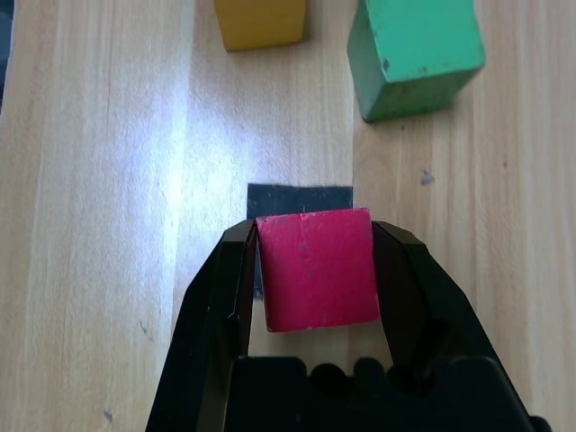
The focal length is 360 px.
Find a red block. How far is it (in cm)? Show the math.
Position in the image: (316, 268)
Edge pixels: (313, 212), (324, 327)
Span in pixels = sqrt((324 - 313)^2 + (327 - 212)^2) = 116 px
True span ≈ 3.8 cm
Depth = focal length * true span / span in pixels = 360 * 3.8 / 116 = 11.8 cm
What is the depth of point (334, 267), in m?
0.12
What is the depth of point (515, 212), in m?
0.17
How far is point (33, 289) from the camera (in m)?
0.16
